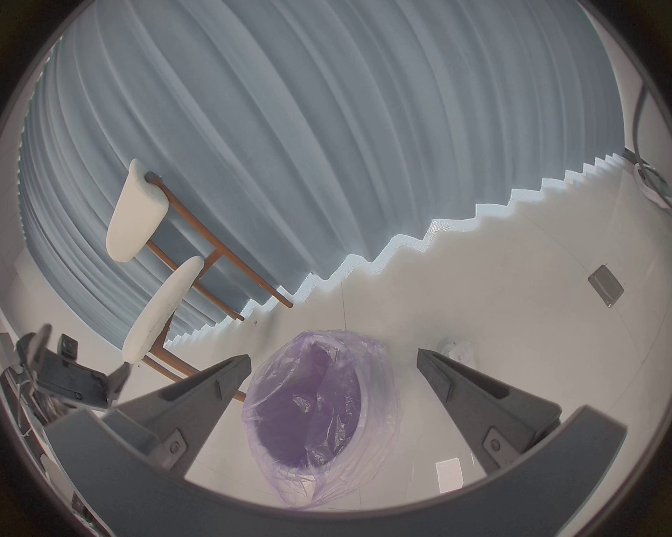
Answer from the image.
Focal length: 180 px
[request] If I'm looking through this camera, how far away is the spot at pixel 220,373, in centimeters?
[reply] 6.6 cm
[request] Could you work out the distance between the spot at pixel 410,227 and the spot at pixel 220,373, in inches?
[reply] 27.6 in
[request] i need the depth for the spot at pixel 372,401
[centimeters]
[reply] 20.5 cm
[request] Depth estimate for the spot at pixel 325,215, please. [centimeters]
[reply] 65.3 cm
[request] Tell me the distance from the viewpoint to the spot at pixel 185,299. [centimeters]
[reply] 82.6 cm
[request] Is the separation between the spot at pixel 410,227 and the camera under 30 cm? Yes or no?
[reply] No
